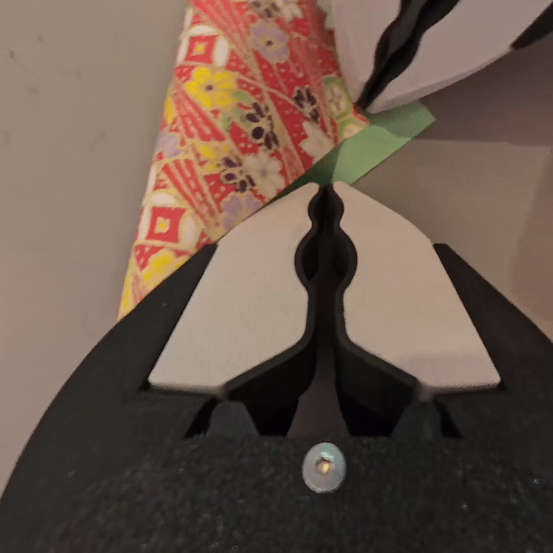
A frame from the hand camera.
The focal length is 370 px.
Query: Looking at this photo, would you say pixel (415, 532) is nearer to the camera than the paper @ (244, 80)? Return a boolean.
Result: True
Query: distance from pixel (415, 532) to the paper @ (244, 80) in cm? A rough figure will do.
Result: 11 cm
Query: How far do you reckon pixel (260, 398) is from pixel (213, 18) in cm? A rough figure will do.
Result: 11 cm
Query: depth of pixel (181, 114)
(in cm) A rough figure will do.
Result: 11 cm
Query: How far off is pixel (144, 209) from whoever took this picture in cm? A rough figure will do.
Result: 11 cm
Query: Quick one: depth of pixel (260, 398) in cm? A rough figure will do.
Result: 7 cm
